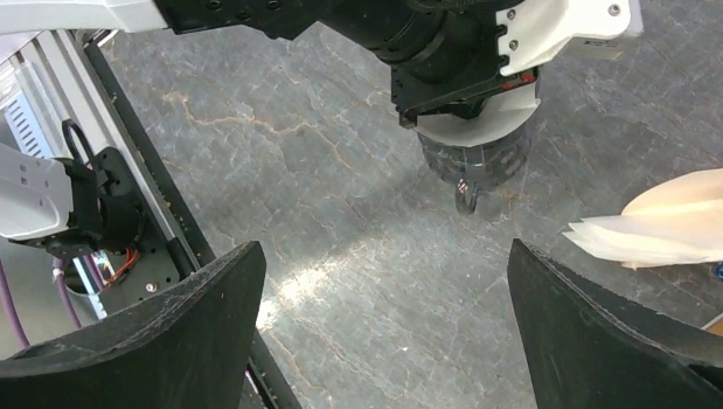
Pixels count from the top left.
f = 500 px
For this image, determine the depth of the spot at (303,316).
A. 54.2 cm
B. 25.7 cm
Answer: A. 54.2 cm
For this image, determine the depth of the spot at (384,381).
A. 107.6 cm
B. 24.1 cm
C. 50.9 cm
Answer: C. 50.9 cm
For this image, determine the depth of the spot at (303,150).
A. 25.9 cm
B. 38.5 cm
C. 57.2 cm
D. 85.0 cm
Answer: C. 57.2 cm
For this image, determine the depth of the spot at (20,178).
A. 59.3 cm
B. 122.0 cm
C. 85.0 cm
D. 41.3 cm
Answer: D. 41.3 cm
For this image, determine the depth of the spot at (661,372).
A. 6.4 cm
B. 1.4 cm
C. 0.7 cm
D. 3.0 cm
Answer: A. 6.4 cm
